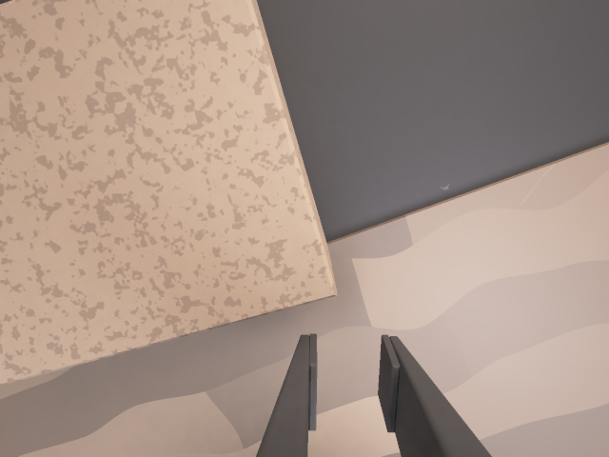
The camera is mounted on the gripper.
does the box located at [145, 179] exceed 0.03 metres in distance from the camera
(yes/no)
yes
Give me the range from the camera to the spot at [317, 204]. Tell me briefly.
That's 0.112 metres.
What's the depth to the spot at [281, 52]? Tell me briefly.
That's 0.102 metres.
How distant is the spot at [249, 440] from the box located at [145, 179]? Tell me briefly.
Around 0.101 metres.
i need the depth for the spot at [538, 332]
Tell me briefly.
It's roughly 0.120 metres from the lens.
